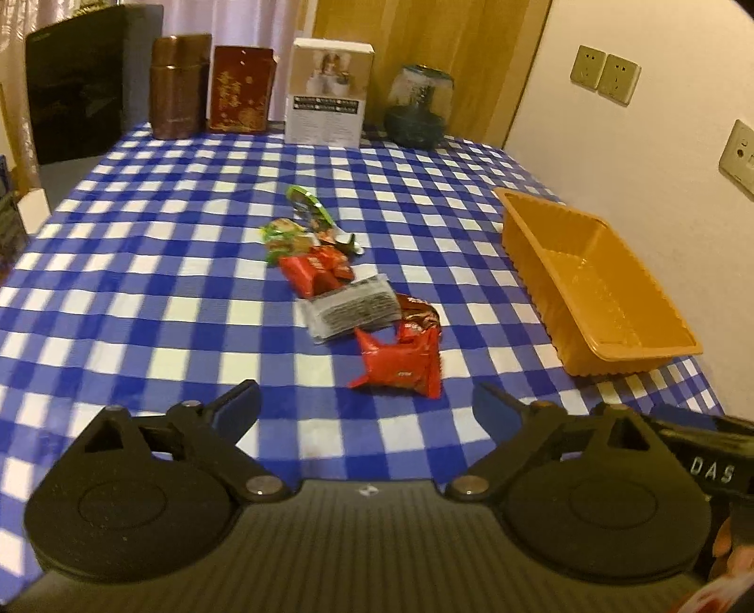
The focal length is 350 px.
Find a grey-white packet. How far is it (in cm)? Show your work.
Location: (351, 311)
Opposite edges: (305, 326), (395, 293)
Size in the image = √((395 - 305)² + (326 - 293)²) = 96 px
True size ≈ 8.1 cm
Distance from the camera = focal length × true size / size in the image = 350 × 8.1 / 96 = 29.5 cm
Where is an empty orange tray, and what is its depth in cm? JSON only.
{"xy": [608, 326], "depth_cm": 35.6}
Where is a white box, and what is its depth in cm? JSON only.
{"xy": [330, 92], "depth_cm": 51.1}
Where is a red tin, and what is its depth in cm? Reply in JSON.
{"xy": [241, 90], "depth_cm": 50.6}
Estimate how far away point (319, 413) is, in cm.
22.8
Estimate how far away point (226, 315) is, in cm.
27.3
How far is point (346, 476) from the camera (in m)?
0.20
